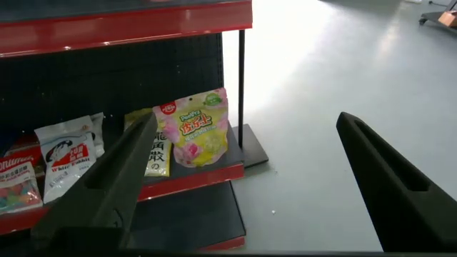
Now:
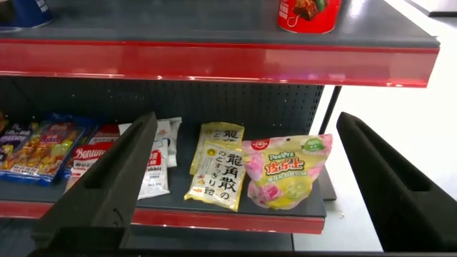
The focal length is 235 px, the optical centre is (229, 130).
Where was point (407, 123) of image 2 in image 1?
[313, 85]
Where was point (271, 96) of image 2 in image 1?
[181, 74]
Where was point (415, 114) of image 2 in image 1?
[318, 77]
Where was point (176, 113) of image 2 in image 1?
[97, 109]
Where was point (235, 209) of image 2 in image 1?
[167, 175]
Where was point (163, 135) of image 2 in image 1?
[86, 130]
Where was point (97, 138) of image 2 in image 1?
[12, 150]
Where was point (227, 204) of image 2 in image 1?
[159, 173]
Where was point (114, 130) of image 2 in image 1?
[30, 139]
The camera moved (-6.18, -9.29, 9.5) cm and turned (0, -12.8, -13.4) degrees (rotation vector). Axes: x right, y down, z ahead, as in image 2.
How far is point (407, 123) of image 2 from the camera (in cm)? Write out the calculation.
In image 1: (313, 85)
Lens distortion: small
With the camera's turn undone = (313, 85) rotated by (0, 12.8, 13.4) degrees = (388, 109)
Disparity in x = 388 - 407 = -19 px
Pixels from centre = 388 - 229 = 159 px
Depth = (focal length * move right - pixels from centre * move ahead) / disparity = (235 * (-6.18) - 159 * 9.5) / (-19) = (-1452.3 - 1510.5) / (-19) = -2962.8 / (-19) = 155.9 cm
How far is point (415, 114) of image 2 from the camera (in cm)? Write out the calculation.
In image 1: (318, 77)
Lens distortion: small
With the camera's turn undone = (318, 77) rotated by (0, 12.8, 13.4) degrees = (396, 102)
Disparity in x = 396 - 415 = -19 px
Pixels from centre = 396 - 229 = 167 px
Depth = (focal length * move right - pixels from centre * move ahead) / disparity = (235 * (-6.18) - 167 * 9.5) / (-19) = (-1452.3 - 1586.5) / (-19) = -3038.8 / (-19) = 159.9 cm
